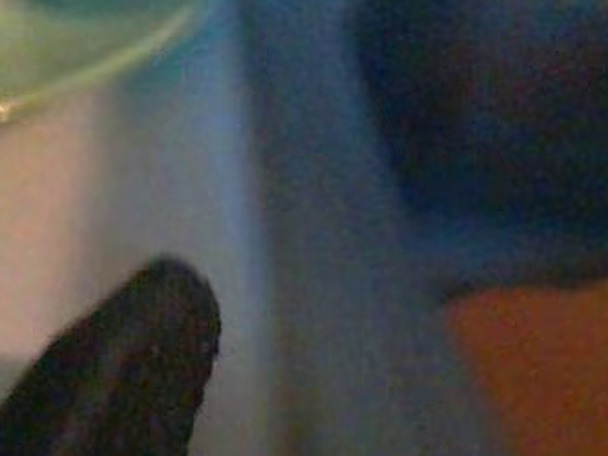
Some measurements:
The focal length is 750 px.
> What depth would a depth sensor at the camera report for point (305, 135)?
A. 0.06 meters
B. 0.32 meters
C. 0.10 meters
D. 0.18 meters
D
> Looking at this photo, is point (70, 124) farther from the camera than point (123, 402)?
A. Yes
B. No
A
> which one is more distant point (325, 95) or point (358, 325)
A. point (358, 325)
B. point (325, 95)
B
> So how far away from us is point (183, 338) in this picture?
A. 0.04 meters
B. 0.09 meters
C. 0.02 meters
B
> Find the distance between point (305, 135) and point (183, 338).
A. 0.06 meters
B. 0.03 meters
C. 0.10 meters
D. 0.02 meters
C
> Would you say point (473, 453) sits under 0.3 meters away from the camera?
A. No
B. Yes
B
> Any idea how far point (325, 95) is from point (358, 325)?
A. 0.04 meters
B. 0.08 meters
B
